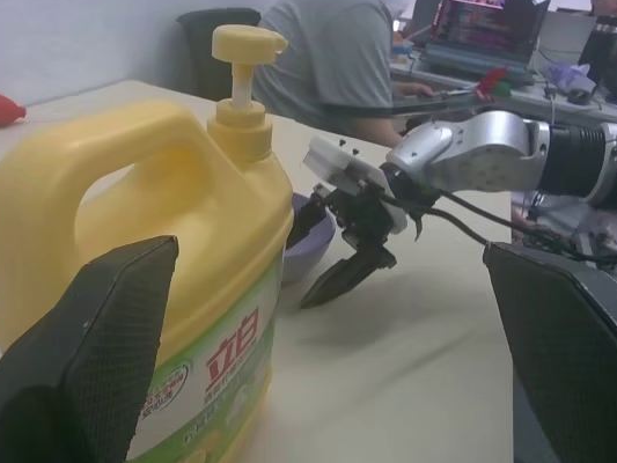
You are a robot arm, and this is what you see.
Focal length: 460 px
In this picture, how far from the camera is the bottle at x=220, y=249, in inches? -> Roughly 6.5 inches from the viewpoint.
